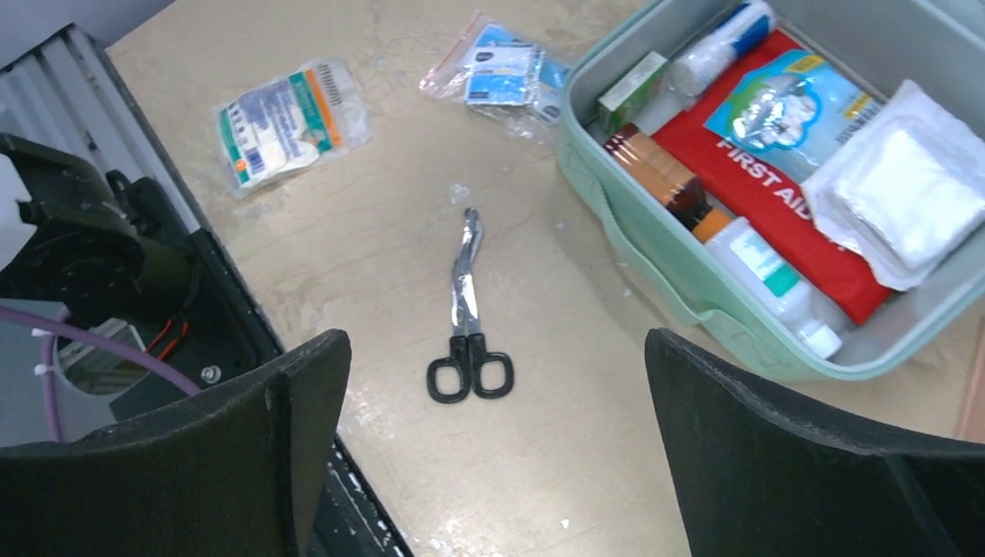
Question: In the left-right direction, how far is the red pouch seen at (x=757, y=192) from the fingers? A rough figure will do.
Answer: Right by 18 centimetres

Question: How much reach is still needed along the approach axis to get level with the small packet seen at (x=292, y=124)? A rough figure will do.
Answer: 29 centimetres

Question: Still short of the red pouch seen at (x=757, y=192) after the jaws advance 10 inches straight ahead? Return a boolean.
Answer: False

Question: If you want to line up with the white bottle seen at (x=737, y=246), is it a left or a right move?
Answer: Right

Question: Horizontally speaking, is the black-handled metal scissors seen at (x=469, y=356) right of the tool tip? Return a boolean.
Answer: False

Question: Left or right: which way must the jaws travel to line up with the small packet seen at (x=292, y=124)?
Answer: Left

